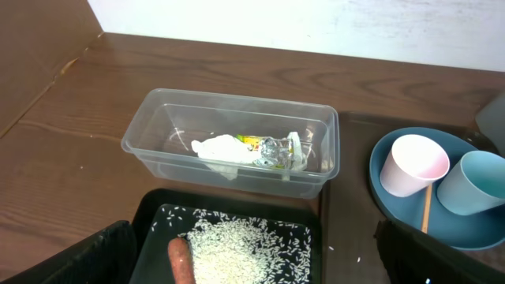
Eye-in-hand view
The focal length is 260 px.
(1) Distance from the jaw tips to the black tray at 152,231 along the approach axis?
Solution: 22.2 cm
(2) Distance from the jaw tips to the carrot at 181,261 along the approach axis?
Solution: 16.7 cm
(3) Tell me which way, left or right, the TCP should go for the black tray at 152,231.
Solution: left
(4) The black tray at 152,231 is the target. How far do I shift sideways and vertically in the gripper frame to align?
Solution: left by 15.7 cm / down by 22.4 cm
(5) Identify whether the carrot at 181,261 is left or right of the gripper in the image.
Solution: left
